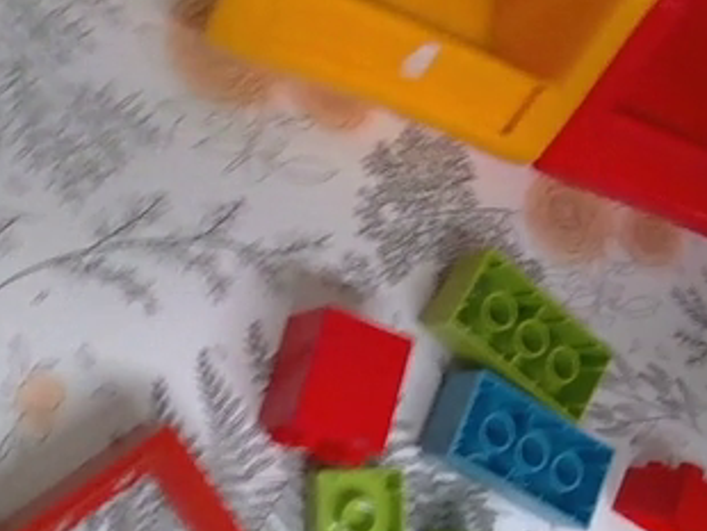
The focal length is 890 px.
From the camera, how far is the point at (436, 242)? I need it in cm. ~32.6 centimetres.
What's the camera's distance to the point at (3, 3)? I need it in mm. ~269 millimetres.
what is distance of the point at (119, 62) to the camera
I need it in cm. ~28.3 centimetres.
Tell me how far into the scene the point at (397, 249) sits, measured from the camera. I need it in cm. ~31.9 centimetres.
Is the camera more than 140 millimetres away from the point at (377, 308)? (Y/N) Y.
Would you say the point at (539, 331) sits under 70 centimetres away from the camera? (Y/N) Y.
